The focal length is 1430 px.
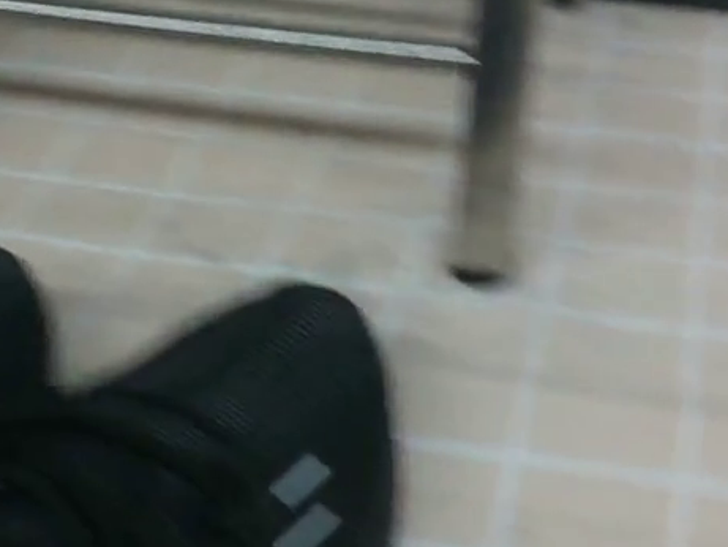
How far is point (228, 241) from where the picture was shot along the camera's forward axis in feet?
1.607

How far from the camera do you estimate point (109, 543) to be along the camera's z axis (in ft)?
0.936

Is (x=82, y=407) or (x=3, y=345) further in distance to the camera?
(x=3, y=345)

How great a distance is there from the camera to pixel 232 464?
317 millimetres

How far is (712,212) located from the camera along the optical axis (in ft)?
1.681

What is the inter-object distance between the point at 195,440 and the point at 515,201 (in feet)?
0.615

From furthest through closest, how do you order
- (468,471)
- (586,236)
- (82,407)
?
(586,236), (468,471), (82,407)

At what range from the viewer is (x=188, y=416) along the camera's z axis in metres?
0.319

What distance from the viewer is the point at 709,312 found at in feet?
1.528

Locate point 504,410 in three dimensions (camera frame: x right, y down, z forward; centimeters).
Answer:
(4.1, 4.0, 42.5)

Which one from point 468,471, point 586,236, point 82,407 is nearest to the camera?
point 82,407

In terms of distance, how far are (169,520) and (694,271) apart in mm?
244

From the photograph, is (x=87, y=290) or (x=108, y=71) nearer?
(x=87, y=290)

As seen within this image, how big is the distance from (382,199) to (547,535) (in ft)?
0.542

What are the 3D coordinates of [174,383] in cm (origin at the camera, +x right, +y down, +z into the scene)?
(-4.4, 2.6, 33.1)

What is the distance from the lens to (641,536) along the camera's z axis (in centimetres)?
38.6

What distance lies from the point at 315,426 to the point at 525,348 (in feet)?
0.396

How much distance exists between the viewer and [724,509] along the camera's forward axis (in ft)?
1.296

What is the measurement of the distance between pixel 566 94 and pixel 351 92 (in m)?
0.085

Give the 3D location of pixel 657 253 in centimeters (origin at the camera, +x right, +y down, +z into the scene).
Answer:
(9.9, -0.7, 49.0)

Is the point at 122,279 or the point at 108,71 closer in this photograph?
the point at 122,279

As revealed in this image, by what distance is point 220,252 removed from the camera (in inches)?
19.08
